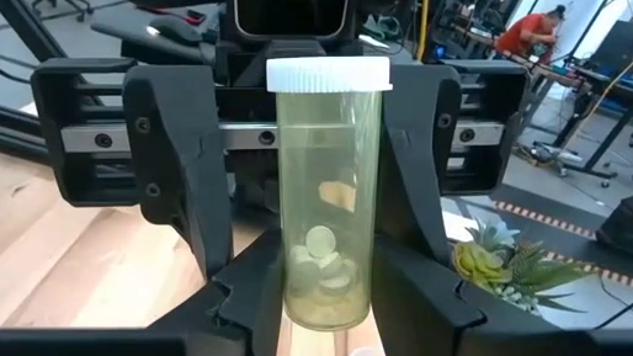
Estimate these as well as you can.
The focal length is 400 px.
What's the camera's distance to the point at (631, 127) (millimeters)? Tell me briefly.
The point at (631, 127) sits about 4562 mm away.
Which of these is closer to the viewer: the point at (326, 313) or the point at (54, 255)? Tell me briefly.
The point at (326, 313), by the look of it.
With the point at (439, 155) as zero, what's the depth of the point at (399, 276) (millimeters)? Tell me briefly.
Approximately -63 mm.
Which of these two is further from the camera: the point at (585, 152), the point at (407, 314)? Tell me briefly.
Looks like the point at (585, 152).
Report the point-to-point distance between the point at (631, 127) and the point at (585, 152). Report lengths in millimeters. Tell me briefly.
roughly 839 mm
